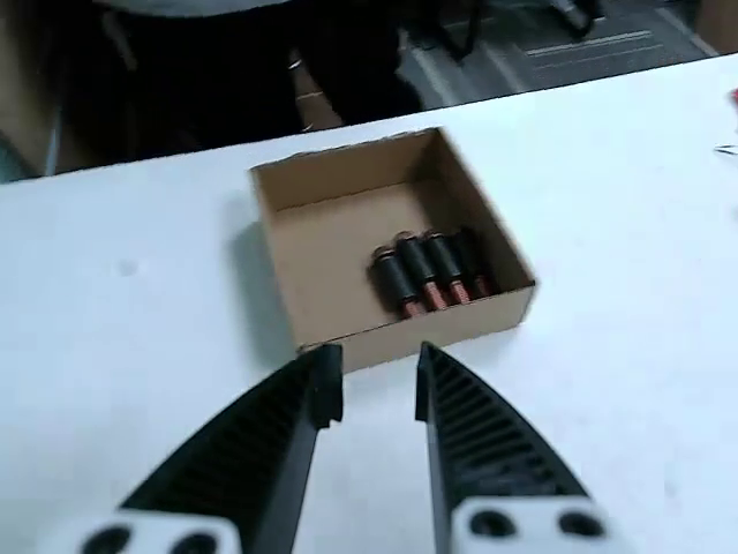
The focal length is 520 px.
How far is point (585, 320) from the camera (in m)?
0.35
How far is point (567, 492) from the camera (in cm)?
8.0
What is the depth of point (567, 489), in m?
0.08
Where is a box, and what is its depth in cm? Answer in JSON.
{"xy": [336, 237], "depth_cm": 39.8}
